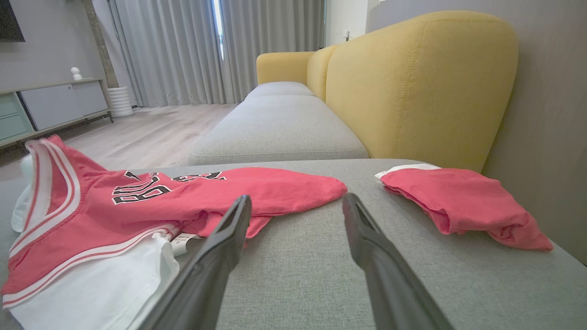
[request] Let me know the depth of point column 133, row 213.
[reply] Point column 133, row 213 is at a depth of 0.254 metres.
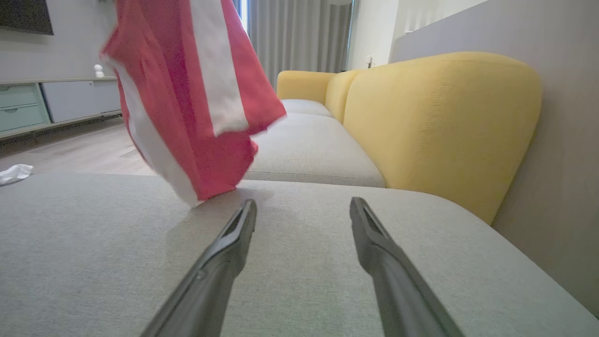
[request] Let me know the depth of point column 291, row 75.
[reply] Point column 291, row 75 is at a depth of 2.694 metres.
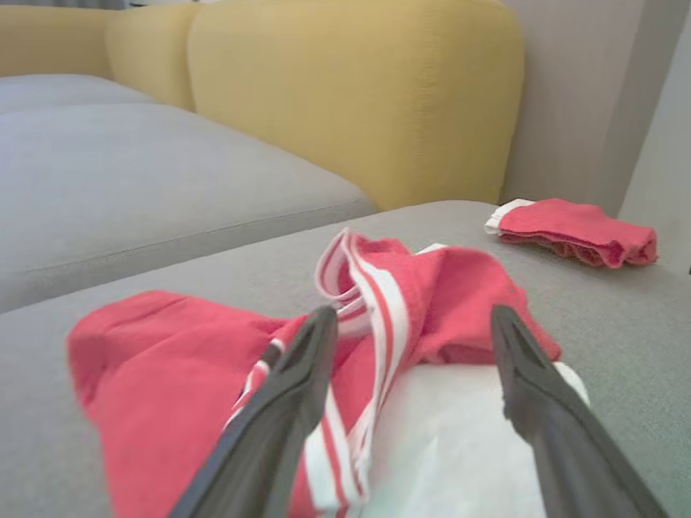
[request] Let me know the depth of point column 182, row 22.
[reply] Point column 182, row 22 is at a depth of 1.459 metres.
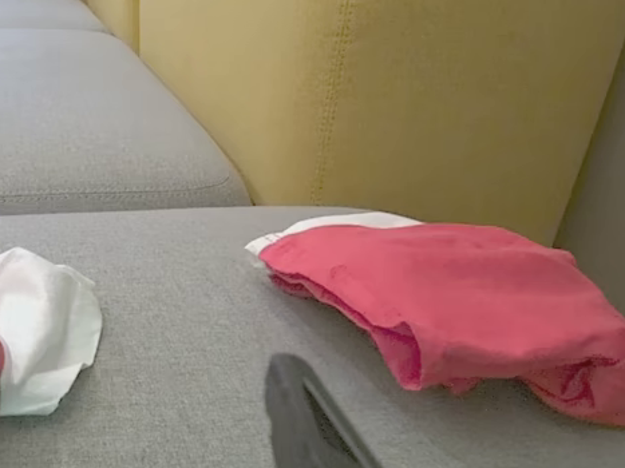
[request] Let me know the depth of point column 624, row 178.
[reply] Point column 624, row 178 is at a depth of 0.758 metres.
